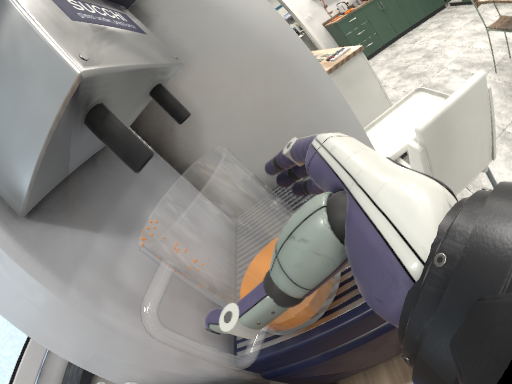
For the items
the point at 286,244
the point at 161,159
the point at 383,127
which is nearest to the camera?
the point at 286,244

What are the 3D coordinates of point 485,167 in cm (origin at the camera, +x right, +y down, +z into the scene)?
(80.0, -8.5, 55.5)

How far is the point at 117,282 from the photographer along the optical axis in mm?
155

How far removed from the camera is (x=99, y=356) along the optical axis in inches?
6.65

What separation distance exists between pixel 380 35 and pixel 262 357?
15.228 ft

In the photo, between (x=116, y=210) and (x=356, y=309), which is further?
(x=116, y=210)

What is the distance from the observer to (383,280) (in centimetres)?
5.5

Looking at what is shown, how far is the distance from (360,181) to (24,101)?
0.517 ft

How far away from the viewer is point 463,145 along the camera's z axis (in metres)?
0.49

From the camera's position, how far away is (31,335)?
170mm

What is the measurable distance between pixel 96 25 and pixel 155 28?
18.4 cm

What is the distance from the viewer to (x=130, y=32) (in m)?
0.16

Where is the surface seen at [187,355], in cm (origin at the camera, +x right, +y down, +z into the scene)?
(-5.7, 13.7, 16.1)

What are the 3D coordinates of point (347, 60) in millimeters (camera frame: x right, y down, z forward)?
(551, -792, 1215)

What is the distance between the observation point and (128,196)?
22.3 centimetres

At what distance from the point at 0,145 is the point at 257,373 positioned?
0.930 feet

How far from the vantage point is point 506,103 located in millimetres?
1005

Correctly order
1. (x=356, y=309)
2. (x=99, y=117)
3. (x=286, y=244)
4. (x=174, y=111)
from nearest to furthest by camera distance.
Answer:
(x=286, y=244)
(x=99, y=117)
(x=356, y=309)
(x=174, y=111)

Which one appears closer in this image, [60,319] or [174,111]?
[60,319]

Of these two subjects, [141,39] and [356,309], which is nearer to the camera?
[356,309]

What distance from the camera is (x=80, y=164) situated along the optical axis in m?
0.18

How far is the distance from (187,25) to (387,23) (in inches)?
179.04

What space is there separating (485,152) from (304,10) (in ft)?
14.13
